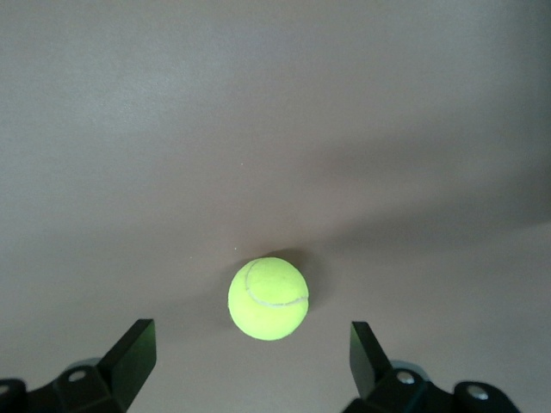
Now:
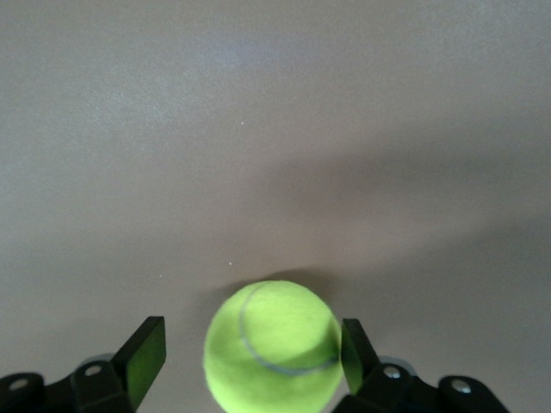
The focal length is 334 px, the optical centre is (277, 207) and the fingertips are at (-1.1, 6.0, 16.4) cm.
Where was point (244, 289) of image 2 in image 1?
[247, 264]
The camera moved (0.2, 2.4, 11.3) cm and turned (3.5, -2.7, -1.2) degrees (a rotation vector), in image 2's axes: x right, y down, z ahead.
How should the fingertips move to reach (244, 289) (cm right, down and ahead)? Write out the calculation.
In image 1: (247, 264)
Lens distortion: small, but there's too little parallax to triangulate reliably
Estimated depth ≈ 15.7 cm
Right of the camera = (x - centre x) * depth / focal length = (244 - 277) * 15.7 / 334 = -1.6 cm
Down from the camera = (y - centre y) * depth / focal length = (289 - 207) * 15.7 / 334 = 3.9 cm
Offset = (right, down, depth) - fingertips = (-1.6, 3.9, 15.7) - (-1.1, 6.0, 16.4) = (-0.5, -2.1, -0.7) cm
Would the fingertips close on that exact spot? no
